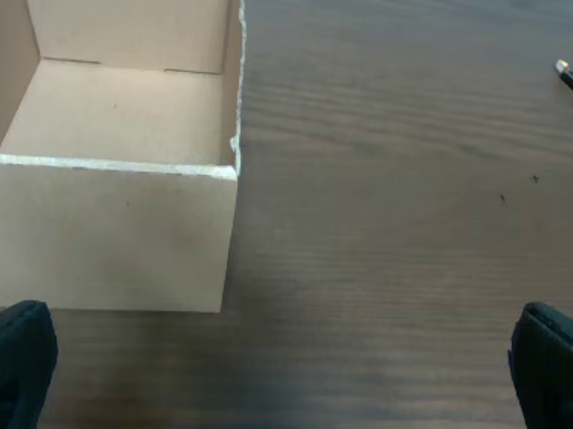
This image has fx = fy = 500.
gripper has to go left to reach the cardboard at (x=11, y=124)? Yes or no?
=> Yes
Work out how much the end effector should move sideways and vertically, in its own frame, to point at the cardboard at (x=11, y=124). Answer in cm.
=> left by 16.5; down by 4.6
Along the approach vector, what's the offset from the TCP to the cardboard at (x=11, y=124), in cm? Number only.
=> 21.1
